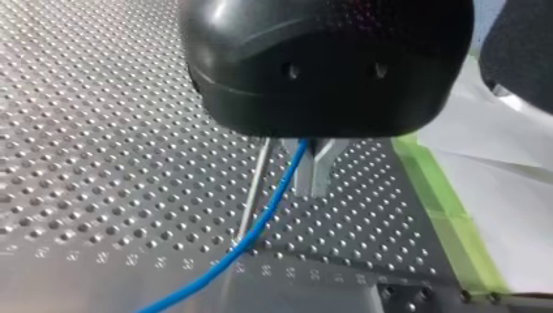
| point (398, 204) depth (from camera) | 16.2 in. |
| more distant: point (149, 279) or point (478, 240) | Point (478, 240). |
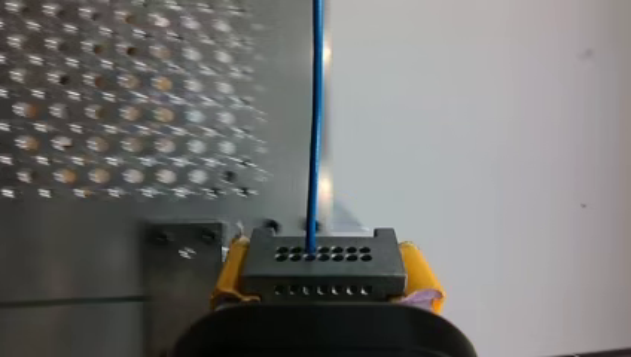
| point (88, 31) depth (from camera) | 11.0 in. |
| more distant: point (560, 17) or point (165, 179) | Point (560, 17). |
